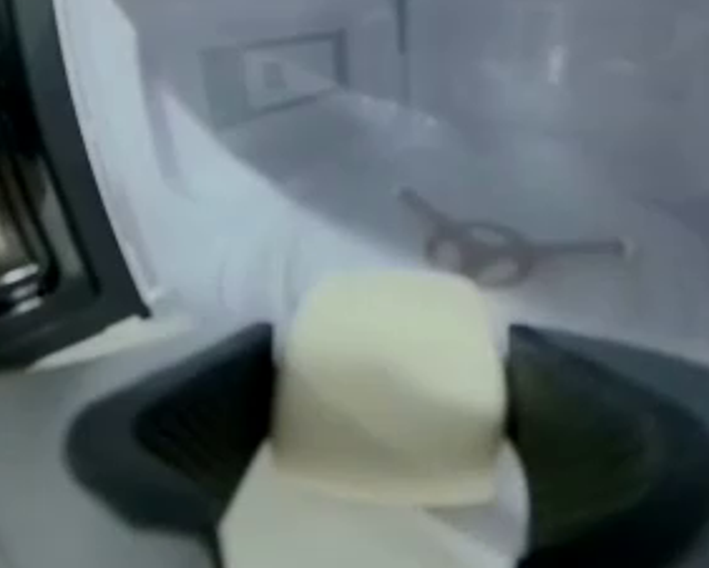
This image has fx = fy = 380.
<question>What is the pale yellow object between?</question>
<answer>It is between the two dark fingers of the gripper.</answer>
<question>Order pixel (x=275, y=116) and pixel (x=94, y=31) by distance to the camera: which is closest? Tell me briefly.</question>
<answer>Of pixel (x=275, y=116) and pixel (x=94, y=31), nearest the camera position is pixel (x=94, y=31).</answer>
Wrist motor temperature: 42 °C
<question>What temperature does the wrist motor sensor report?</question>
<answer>The wrist motor sensor reports 42 °C.</answer>
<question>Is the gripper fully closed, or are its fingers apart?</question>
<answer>Its fingers are apart, around an object.</answer>
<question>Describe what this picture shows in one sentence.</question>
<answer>A blurry view from a gripper shows a pale yellow, rounded object between two dark fingers, in front of what looks like the inside of an open microwave.</answer>
